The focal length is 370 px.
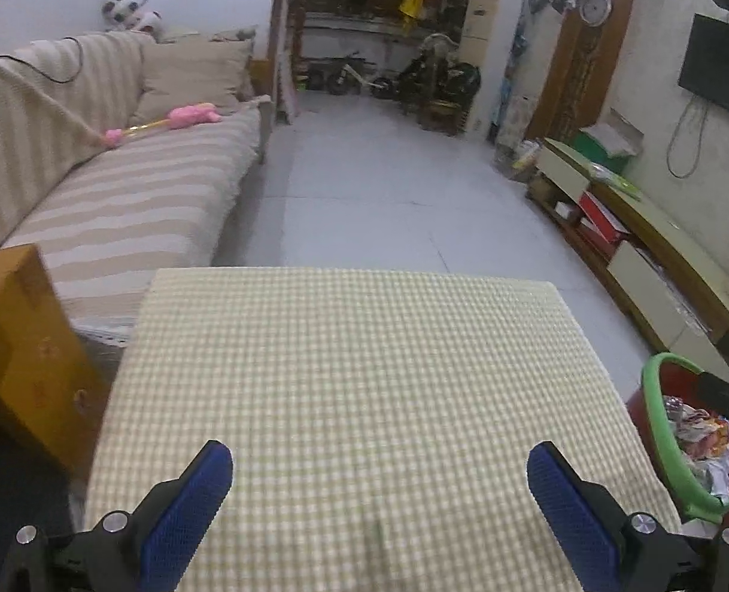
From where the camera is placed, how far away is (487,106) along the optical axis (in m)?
2.720

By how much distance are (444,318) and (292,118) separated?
106.26 inches

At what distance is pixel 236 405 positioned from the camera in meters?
0.281

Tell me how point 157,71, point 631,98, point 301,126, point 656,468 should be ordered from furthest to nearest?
point 301,126
point 631,98
point 157,71
point 656,468

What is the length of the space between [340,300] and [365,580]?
277mm

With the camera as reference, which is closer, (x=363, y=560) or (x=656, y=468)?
(x=363, y=560)

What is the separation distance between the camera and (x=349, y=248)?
50.46 inches

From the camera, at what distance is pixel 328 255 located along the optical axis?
4.052 feet

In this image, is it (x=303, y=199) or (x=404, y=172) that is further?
(x=404, y=172)

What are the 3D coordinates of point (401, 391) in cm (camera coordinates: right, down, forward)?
(3.3, 8.4, 31.6)

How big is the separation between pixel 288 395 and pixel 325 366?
4.6 centimetres

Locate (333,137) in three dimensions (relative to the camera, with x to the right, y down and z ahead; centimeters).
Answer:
(-21.7, -107.4, 232.9)

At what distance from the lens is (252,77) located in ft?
4.973

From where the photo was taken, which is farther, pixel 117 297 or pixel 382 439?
pixel 117 297

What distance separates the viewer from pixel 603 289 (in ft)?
4.503

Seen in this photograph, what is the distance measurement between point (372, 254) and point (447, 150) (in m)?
1.596

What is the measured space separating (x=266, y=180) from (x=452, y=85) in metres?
1.859

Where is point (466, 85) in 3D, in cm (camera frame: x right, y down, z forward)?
(78.2, -172.3, 255.0)

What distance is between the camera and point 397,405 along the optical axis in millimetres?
305

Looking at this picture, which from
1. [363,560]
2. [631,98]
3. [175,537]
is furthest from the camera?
[631,98]

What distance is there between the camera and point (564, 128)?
6.645 ft

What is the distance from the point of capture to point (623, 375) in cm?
98.6

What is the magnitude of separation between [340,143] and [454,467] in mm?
2275
